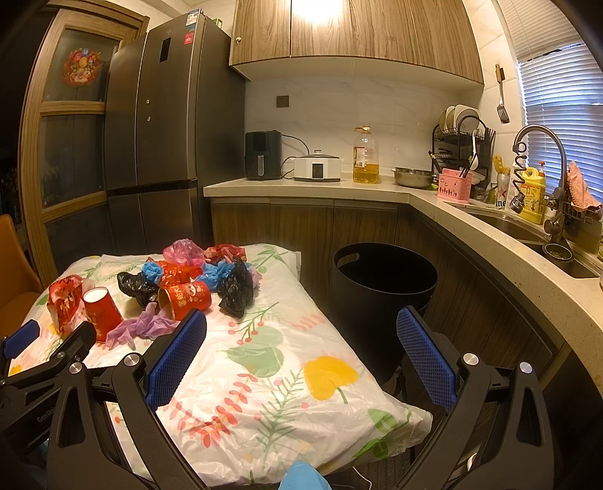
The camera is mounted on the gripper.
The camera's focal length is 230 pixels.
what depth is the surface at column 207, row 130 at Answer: 102.4cm
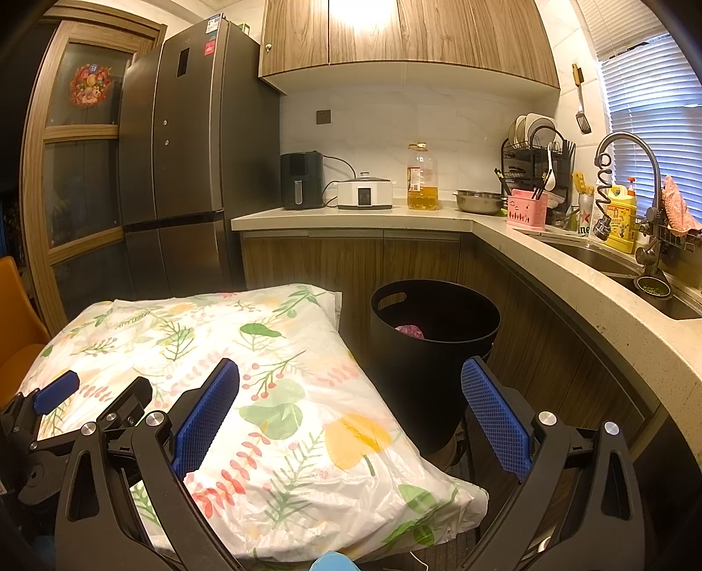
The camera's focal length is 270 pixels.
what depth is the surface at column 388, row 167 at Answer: 141.9cm
